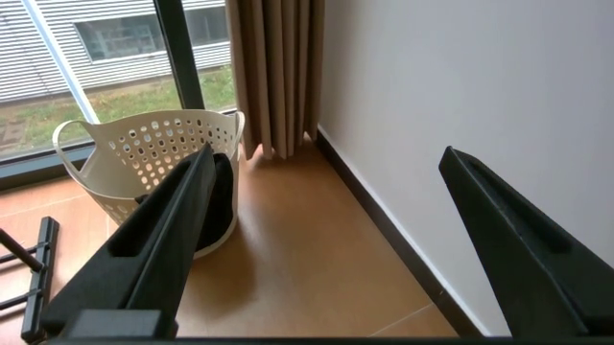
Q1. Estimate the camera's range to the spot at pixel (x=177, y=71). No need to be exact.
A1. 1062 millimetres

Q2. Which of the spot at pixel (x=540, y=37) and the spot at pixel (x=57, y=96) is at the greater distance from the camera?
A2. the spot at pixel (x=57, y=96)

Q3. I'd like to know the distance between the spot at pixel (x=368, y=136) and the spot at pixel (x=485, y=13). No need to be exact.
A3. 457 millimetres

